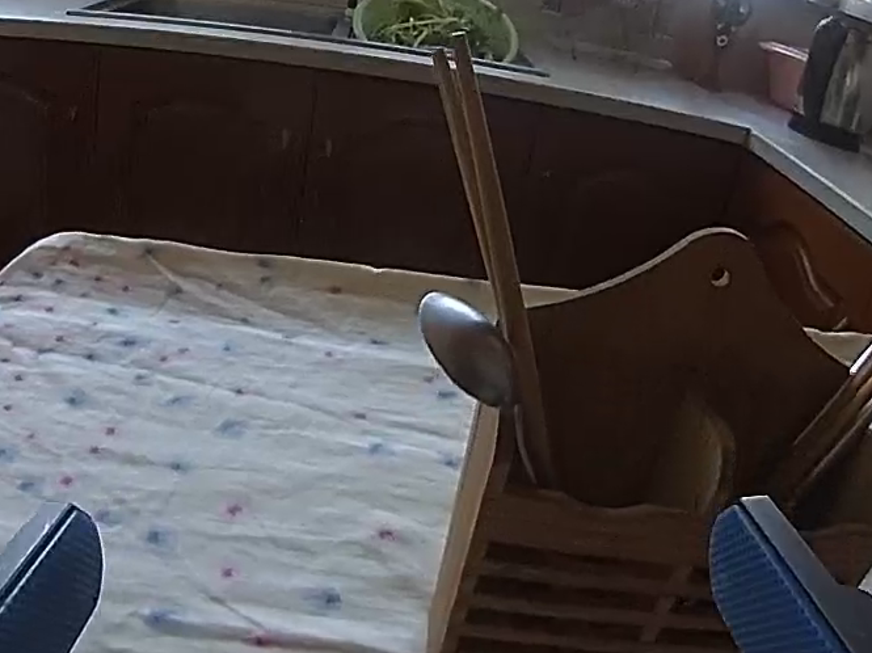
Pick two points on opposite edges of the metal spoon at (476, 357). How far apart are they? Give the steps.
True size ≈ 3.6 cm
Edges: (428, 292), (513, 406)
Size in pixels = √((513 - 428)² + (406 - 292)²) = 142 px
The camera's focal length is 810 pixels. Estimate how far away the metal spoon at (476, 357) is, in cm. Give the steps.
Depth = focal length × true size / size in pixels = 810 × 3.6 / 142 = 20.5 cm
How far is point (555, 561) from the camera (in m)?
0.238
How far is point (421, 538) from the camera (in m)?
0.363
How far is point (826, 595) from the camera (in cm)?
8.1
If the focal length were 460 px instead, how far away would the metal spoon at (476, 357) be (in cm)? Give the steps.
Depth = focal length × true size / size in pixels = 460 × 3.6 / 142 = 11.7 cm
